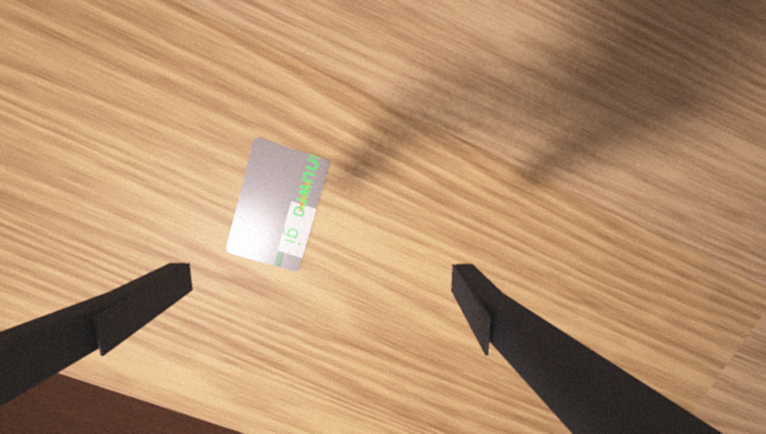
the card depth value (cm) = 23
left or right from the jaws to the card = left
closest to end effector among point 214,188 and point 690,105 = point 214,188
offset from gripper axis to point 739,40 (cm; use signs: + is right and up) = (+27, +12)
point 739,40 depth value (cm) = 21
